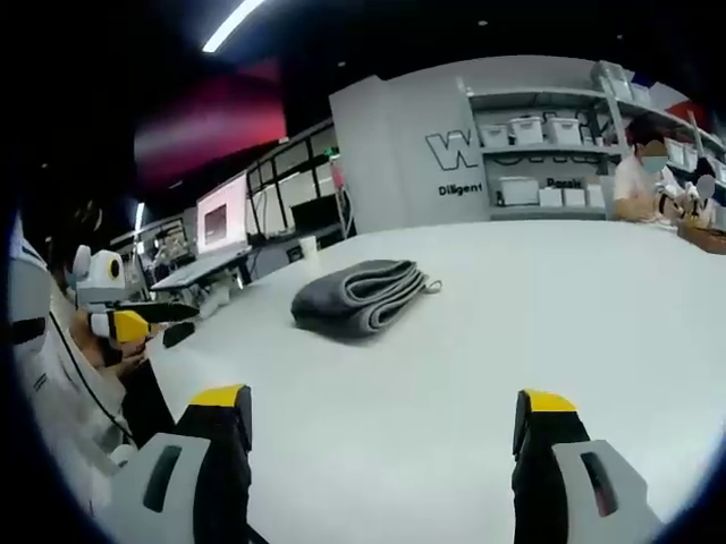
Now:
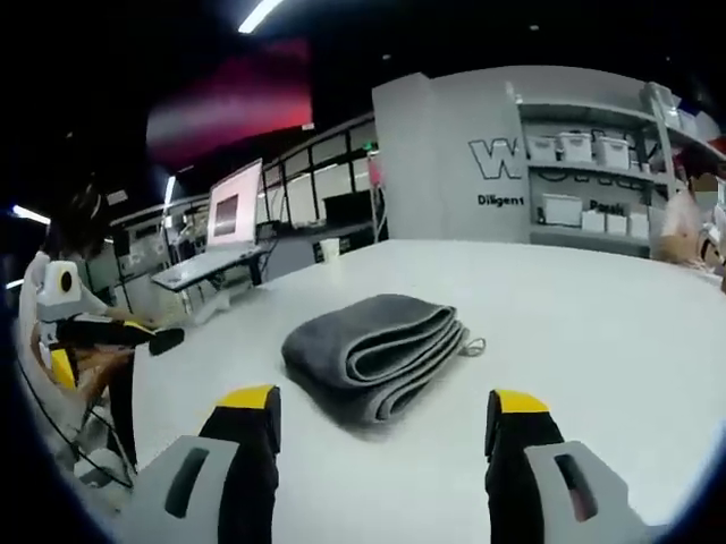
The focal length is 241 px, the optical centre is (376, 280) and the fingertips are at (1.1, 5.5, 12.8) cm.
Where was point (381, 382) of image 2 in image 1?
[368, 303]
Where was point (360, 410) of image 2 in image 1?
[355, 322]
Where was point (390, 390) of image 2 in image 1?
[376, 306]
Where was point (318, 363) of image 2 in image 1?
[323, 297]
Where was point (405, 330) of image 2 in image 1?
[380, 273]
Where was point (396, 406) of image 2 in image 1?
[381, 318]
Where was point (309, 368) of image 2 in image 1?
[315, 307]
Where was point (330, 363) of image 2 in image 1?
[332, 296]
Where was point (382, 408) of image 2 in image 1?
[372, 318]
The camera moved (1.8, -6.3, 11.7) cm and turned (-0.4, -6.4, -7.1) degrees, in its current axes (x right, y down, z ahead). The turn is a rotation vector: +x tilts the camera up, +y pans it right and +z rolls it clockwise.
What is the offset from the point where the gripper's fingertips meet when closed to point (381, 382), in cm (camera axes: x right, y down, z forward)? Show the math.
Same point in image 1: (368, 303)
Lens distortion: too large to triangulate
Estimated depth: about 20.1 cm
Right of the camera: about 0.4 cm
Down from the camera: about 9.1 cm
Offset = (right, down, depth) - fingertips = (0.4, 9.1, 20.1) - (1.1, 5.5, 12.8) = (-0.7, 3.6, 7.3) cm
Between the fingers? no
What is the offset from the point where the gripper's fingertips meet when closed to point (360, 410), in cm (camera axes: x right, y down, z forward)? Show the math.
Same point in image 1: (355, 322)
Lens distortion: too large to triangulate
Estimated depth: about 18.6 cm
Right of the camera: about -1.5 cm
Down from the camera: about 11.3 cm
Offset = (right, down, depth) - fingertips = (-1.5, 11.3, 18.6) - (1.1, 5.5, 12.8) = (-2.6, 5.8, 5.8) cm
Between the fingers? no
